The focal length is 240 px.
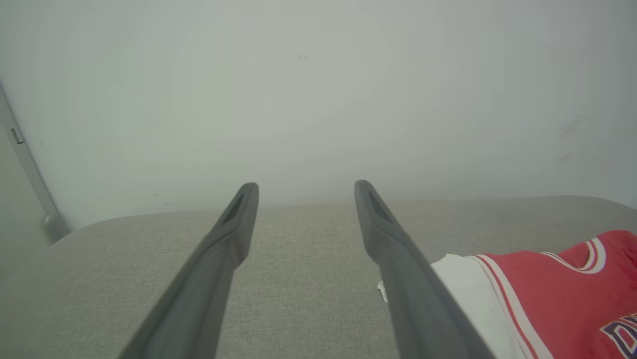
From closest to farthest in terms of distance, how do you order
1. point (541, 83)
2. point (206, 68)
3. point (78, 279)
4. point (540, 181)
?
1. point (78, 279)
2. point (206, 68)
3. point (541, 83)
4. point (540, 181)

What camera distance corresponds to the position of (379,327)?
227mm

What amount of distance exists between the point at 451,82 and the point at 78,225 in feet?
3.347

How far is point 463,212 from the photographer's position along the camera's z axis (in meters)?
0.424

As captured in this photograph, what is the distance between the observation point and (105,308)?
0.790 feet

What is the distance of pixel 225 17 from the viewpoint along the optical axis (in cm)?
47.4

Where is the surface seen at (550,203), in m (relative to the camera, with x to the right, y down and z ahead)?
(0.469, 0.063, 0.472)

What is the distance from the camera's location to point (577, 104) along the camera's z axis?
2.043 ft

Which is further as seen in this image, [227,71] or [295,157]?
[295,157]

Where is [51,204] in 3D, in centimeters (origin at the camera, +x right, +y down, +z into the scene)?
(-68.4, 8.2, 58.9)

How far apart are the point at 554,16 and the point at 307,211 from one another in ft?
2.358

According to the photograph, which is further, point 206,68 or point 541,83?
point 541,83

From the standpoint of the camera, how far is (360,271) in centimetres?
28.9

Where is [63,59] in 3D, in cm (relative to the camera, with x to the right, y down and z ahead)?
(-52.4, -23.2, 47.0)

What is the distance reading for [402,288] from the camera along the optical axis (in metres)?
0.063

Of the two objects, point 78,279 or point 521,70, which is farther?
point 521,70

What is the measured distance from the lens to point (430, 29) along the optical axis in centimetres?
51.7

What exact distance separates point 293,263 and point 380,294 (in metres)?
0.108

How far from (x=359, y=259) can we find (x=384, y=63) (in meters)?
0.428

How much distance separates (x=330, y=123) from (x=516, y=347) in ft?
1.586

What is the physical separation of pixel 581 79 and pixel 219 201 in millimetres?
994

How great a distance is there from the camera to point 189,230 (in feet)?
1.224

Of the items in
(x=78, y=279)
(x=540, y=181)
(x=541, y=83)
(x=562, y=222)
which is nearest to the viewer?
(x=78, y=279)
